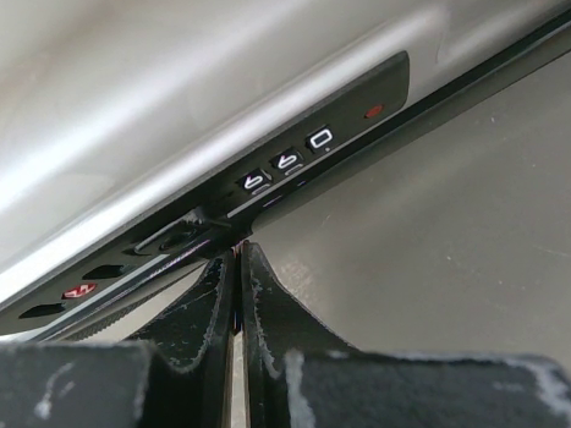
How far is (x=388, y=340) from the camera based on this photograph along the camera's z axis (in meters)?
0.225

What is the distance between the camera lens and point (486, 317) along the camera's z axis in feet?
0.714

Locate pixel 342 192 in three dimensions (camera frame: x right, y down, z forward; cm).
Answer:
(2.7, -1.1, 23.4)

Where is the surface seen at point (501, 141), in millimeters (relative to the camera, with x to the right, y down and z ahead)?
(98, -33, 222)

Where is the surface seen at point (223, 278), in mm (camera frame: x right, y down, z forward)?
(-15, 15, 112)

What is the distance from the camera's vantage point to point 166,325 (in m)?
0.085

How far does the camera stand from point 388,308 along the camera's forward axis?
226 millimetres

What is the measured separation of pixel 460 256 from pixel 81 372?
0.211 meters

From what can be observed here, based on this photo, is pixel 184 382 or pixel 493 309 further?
pixel 493 309

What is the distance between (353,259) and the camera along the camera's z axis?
231 mm

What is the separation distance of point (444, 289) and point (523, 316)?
0.034m

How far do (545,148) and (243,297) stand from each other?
0.175 meters

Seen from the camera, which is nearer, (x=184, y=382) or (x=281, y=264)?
(x=184, y=382)

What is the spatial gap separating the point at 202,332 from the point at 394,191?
0.538ft

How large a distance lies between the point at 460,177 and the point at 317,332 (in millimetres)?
162

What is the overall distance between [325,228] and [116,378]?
205mm

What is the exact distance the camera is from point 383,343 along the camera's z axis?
22.6 cm

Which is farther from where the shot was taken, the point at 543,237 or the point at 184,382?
the point at 543,237

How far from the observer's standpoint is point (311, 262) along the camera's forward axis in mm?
235

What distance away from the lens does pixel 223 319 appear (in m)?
0.090

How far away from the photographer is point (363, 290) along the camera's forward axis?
0.752ft
